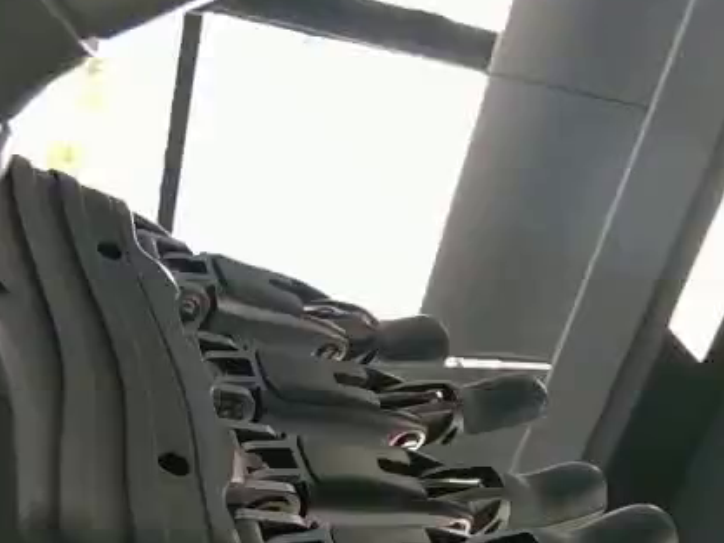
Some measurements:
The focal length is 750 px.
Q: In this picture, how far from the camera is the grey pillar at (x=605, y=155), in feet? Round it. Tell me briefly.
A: That's 8 ft.
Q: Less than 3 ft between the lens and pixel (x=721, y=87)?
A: no
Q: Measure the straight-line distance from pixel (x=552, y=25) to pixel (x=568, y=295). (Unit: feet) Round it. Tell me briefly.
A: It's about 3 ft.
